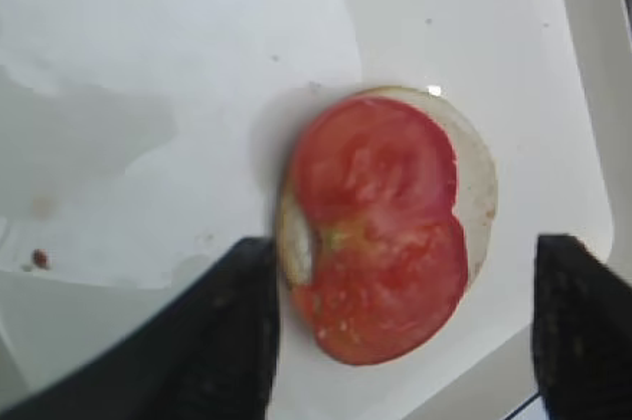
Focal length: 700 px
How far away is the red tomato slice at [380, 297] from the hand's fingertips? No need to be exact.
roughly 0.12m

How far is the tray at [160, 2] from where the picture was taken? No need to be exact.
roughly 0.21m

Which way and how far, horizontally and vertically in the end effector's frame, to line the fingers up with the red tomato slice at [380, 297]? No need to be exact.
left 0.01m / down 0.07m

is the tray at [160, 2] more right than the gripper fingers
nope

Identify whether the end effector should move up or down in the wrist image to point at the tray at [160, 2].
up

